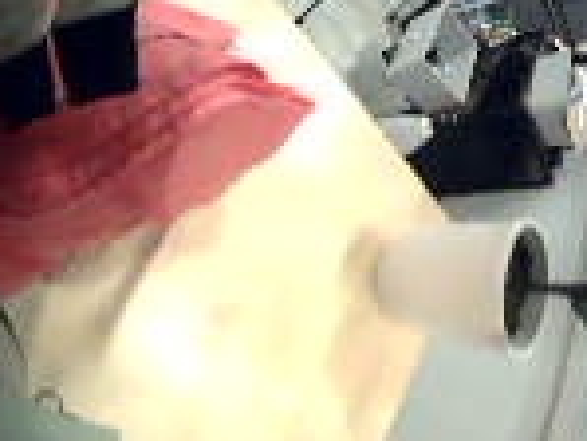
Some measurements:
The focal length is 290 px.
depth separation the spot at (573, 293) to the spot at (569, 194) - 592 mm
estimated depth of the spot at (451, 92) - 1041 mm
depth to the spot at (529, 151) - 899 mm
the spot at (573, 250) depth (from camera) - 683 mm
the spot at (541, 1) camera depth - 1085 mm
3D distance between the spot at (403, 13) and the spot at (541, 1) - 849 mm
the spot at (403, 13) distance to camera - 1534 mm
